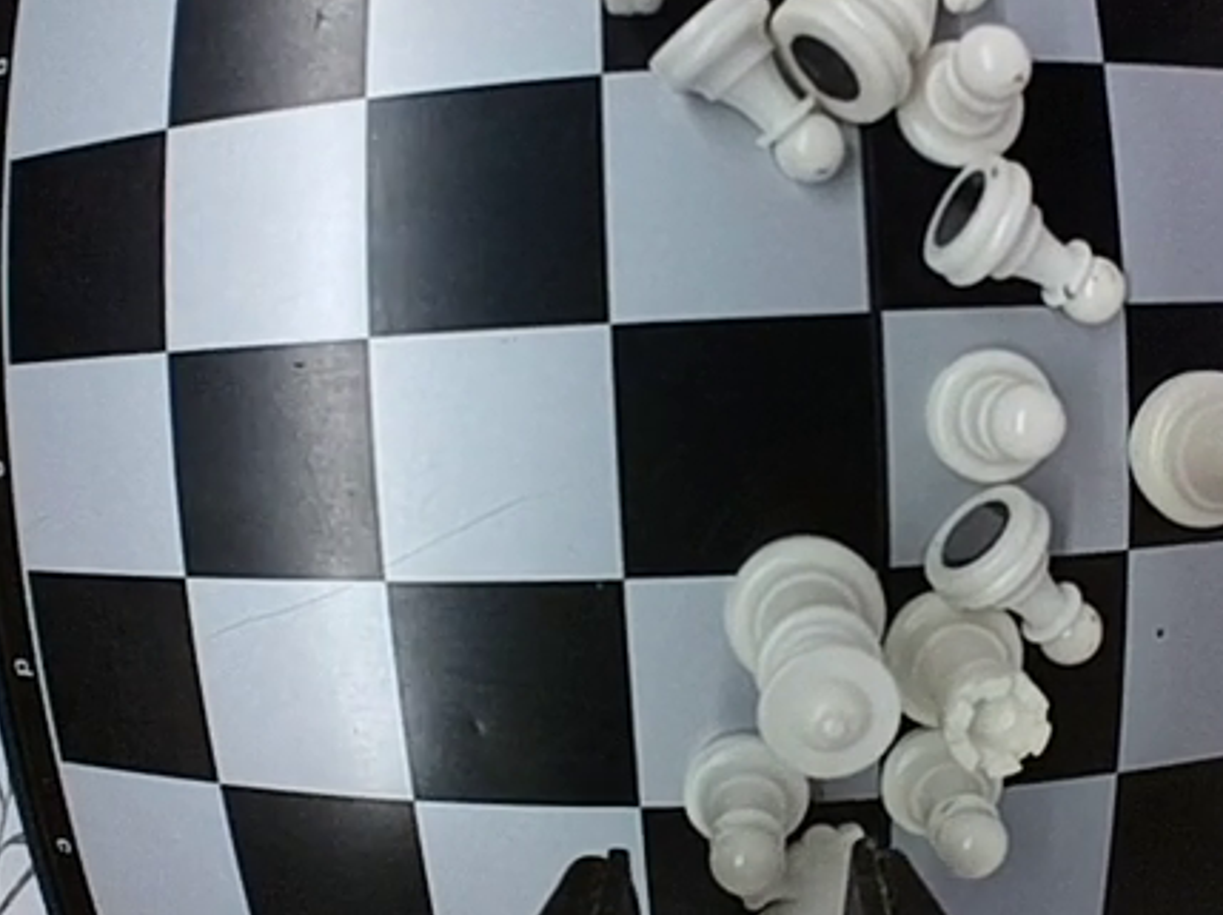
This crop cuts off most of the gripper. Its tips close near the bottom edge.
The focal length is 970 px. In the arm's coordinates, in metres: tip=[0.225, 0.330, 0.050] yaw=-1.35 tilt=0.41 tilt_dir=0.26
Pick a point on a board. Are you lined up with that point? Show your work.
Board: pixel (411, 346)
Spot straight below the gripper: (736, 874)
Offset right in the picture ≈ -0.039 m
Offset up in the picture ≈ 0.058 m
Picture right, in the arm's axes = (cos(yaw), sin(yaw)) = (cos(-1.35), sin(-1.35)) = (0.219, -0.976)
Picture up, in the arm's axes = (-sin(yaw), cos(yaw)) = (0.976, 0.219)
Move = offset right × picture right + offset up × picture up = -0.039 × (0.219, -0.976) + 0.058 × (0.976, 0.219) = (0.048, 0.051) m
Target = tip + move = (0.225, 0.330) + (0.048, 0.051) = (0.273, 0.381) m
Distance to move = √(0.048² + 0.051²) = 0.070 m
Lined up (within 0.02 m)? 0.070 ≥ 0.02, so no
